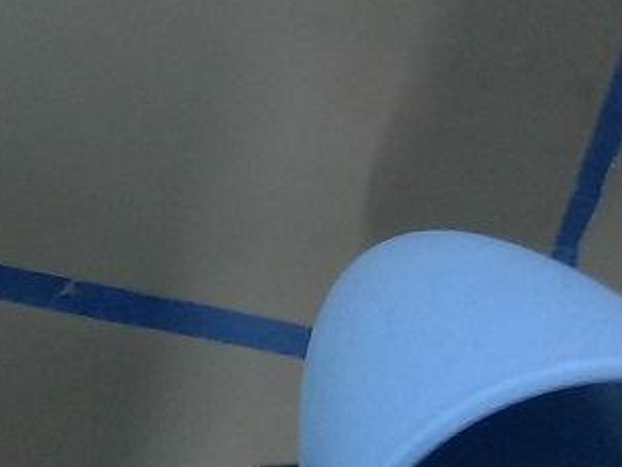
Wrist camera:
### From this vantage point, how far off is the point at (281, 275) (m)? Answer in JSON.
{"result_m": 0.264}

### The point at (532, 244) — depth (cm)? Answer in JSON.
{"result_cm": 27.7}

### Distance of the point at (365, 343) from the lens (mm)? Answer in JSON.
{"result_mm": 167}

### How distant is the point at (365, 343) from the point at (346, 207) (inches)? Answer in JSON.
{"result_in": 4.0}

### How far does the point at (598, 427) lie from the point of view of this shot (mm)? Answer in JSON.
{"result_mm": 205}

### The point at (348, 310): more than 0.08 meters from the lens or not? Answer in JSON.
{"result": true}

